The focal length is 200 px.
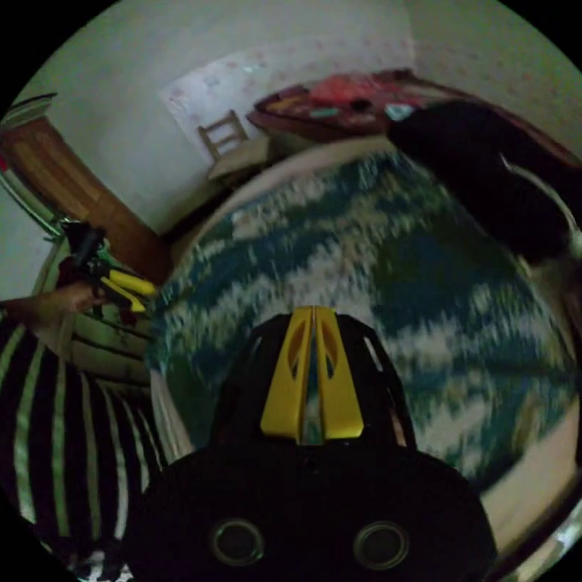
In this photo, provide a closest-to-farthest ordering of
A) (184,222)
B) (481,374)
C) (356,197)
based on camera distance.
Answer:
(481,374) < (356,197) < (184,222)

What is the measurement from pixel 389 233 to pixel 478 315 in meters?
0.176

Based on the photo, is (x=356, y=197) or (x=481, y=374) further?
(x=356, y=197)

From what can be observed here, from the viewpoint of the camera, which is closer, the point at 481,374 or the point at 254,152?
the point at 481,374

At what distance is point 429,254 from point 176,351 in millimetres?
441

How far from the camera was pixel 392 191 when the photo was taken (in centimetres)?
31.9

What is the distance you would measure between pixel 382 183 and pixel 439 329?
0.289 m

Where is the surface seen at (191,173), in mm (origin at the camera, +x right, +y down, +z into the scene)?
(-901, -1066, 1560)

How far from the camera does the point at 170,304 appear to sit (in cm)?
36.6

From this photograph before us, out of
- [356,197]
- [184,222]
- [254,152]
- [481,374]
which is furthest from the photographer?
[184,222]

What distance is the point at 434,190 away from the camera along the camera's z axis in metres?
0.285

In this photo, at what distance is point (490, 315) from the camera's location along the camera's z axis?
180mm

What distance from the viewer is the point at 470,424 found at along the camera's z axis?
13.8 cm

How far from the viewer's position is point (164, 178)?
5.005 feet

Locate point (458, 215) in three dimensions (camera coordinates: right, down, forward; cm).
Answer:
(27.3, -13.5, 25.3)

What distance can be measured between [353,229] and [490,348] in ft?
0.866

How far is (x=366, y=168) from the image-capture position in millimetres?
372

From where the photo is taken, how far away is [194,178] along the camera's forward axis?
1.602 metres

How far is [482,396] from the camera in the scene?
0.145m

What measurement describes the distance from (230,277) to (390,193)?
32.4 cm

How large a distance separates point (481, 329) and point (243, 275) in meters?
0.371

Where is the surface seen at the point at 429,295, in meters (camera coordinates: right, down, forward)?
(0.179, 0.002, 0.225)

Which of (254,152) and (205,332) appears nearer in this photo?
(205,332)
